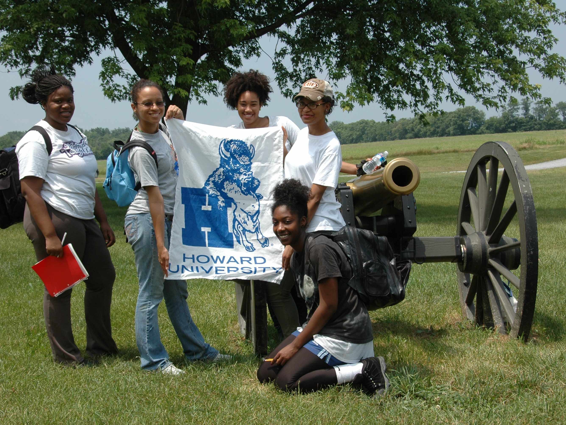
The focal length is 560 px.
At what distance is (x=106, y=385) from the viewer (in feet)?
11.7

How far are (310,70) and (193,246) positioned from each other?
1256 centimetres

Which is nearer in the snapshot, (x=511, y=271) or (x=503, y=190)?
(x=503, y=190)

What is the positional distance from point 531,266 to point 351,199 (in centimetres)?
129

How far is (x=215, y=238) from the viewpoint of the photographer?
4129mm

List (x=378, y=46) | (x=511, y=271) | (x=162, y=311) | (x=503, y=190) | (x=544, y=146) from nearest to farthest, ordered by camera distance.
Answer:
(x=503, y=190)
(x=162, y=311)
(x=511, y=271)
(x=378, y=46)
(x=544, y=146)

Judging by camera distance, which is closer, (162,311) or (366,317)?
(366,317)

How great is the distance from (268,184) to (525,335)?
212cm

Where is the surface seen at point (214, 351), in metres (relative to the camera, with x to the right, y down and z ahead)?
(-0.51, 1.04, 4.20)

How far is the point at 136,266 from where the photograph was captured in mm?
3763

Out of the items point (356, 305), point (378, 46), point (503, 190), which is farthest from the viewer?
point (378, 46)

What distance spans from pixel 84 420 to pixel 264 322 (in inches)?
60.0

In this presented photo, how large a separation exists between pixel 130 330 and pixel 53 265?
1404 millimetres

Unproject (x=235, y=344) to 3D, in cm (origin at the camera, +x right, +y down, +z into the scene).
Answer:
(-39, 108, 463)

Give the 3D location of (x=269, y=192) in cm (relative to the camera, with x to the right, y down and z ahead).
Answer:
(-10, -15, 426)

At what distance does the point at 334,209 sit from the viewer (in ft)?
12.1

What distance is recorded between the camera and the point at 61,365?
13.0 feet

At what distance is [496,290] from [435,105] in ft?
37.0

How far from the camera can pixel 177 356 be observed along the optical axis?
4278 mm

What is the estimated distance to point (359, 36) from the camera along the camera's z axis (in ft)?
44.2

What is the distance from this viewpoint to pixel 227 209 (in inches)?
165

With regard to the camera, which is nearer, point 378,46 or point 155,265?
point 155,265

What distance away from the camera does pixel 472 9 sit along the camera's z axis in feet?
45.0
